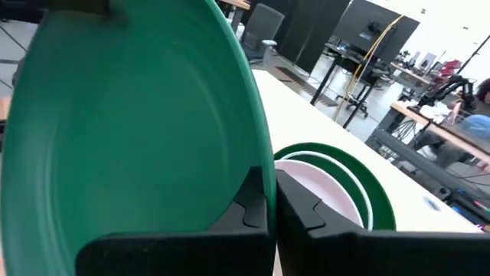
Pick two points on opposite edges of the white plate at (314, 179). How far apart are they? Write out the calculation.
Real size ≈ 12.7 cm
Edges: (286, 159), (358, 211)
Apparent size = √((358 − 286)² + (211 − 159)²) = 89 px
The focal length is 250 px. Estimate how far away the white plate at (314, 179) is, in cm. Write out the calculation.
Depth = focal length × real size / apparent size = 250 × 12.7 / 89 = 35.7 cm
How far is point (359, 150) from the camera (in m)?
1.097
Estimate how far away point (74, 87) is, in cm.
16.0
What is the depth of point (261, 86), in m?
1.241
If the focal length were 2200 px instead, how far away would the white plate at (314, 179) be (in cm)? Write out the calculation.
Depth = focal length × real size / apparent size = 2200 × 12.7 / 89 = 313.9 cm
